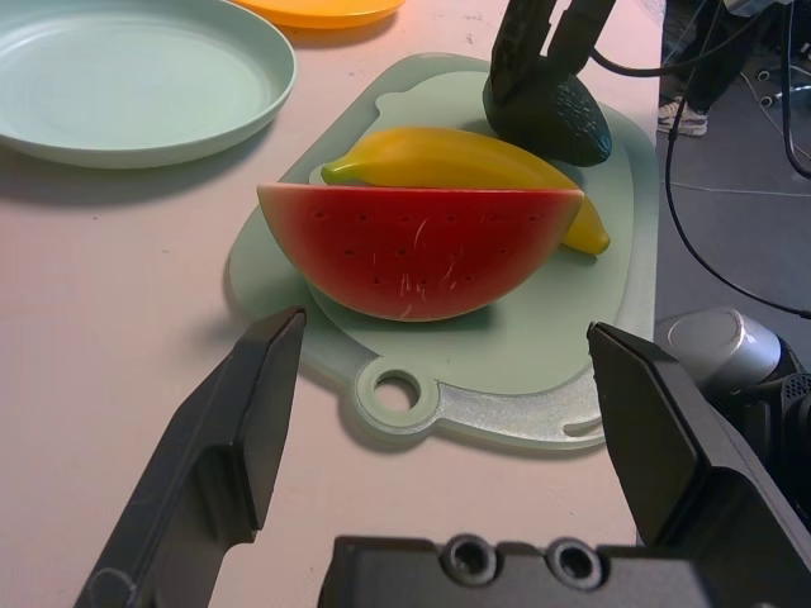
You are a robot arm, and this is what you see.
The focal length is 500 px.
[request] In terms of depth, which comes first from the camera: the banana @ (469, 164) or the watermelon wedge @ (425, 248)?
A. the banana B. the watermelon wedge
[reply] B
